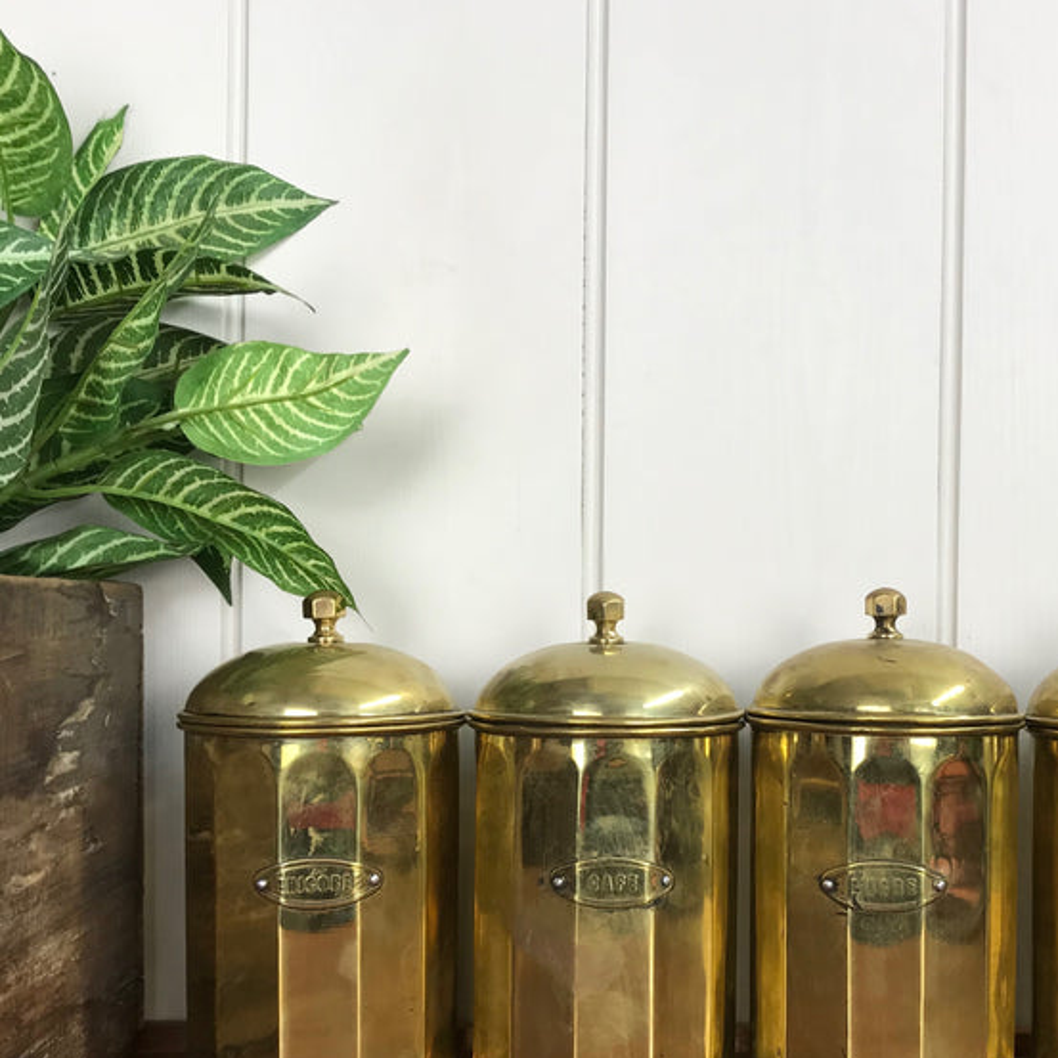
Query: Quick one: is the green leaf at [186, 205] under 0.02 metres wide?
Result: no
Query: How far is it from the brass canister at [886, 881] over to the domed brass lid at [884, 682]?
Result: 0.071 metres
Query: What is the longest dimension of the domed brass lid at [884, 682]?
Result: 0.090 metres
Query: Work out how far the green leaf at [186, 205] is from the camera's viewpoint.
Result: 0.696 metres
